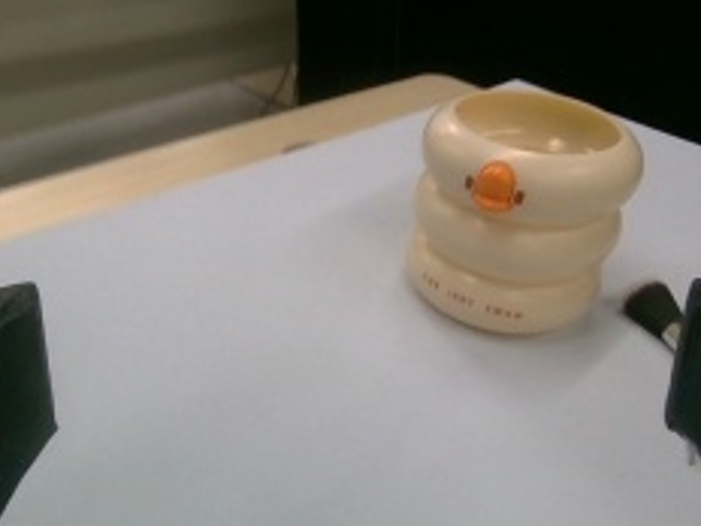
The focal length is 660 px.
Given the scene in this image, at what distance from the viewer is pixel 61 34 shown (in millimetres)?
1423

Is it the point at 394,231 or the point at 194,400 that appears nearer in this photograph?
the point at 194,400

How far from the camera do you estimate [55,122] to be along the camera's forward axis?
59.41 inches

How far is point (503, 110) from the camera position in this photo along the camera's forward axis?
1.168 feet

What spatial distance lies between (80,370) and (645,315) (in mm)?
283

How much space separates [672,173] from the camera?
51.3 centimetres

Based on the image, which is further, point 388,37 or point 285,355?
point 388,37

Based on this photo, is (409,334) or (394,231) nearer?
(409,334)

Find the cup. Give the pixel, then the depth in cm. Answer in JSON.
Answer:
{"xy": [530, 210], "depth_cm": 29.2}

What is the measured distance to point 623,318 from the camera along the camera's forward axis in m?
0.362

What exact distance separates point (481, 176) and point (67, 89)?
1.449 metres

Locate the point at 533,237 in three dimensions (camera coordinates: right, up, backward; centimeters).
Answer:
(8.1, 1.2, -30.4)

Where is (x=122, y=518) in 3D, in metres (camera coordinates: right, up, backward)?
(-0.084, -0.094, -0.234)

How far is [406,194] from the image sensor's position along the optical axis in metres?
0.457

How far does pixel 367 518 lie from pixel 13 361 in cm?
19.5

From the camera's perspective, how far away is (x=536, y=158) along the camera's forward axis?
288mm

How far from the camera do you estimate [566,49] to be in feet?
3.989

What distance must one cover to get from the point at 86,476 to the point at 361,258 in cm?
19.8
